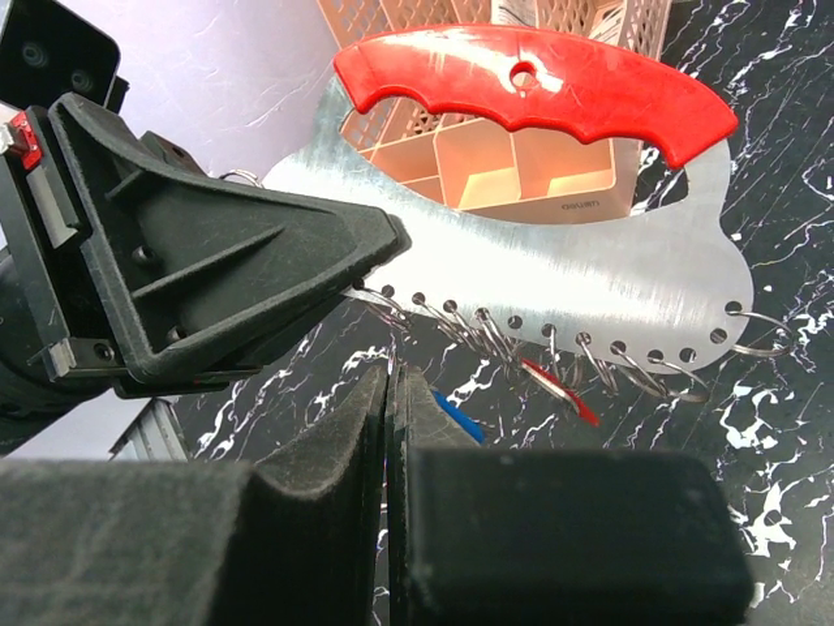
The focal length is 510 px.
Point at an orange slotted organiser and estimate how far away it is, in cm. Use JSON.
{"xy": [531, 175], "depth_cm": 46.0}
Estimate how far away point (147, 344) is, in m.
0.146
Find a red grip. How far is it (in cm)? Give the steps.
Position in the image: (594, 90)
Opposite edges: (341, 52), (736, 120)
Apparent span = √((736 − 341)² + (120 − 52)²) = 401 px
Physical span ≈ 11.5 cm
Depth = focal length × physical span / apparent span = 510 × 11.5 / 401 = 14.6 cm
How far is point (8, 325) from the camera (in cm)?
16.6
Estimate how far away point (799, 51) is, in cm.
41.2
